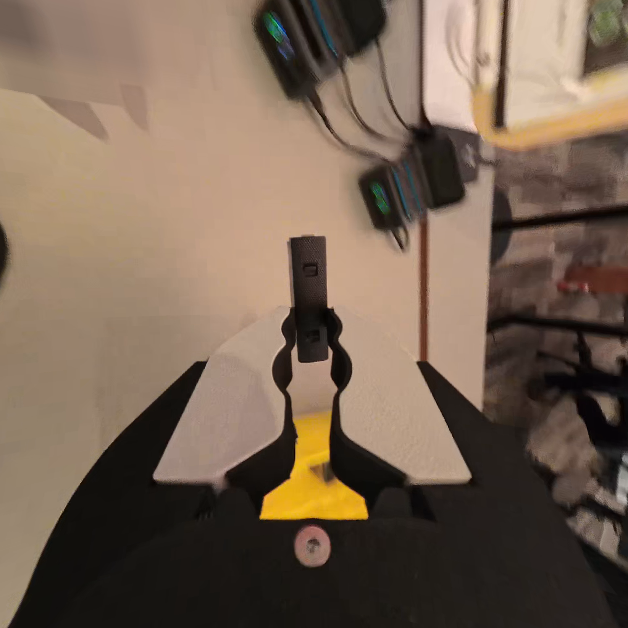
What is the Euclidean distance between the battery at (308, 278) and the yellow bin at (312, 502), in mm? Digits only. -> 308
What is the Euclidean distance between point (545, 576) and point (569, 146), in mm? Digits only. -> 2750
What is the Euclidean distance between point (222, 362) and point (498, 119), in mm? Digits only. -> 378
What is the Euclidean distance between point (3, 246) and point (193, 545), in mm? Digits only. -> 272
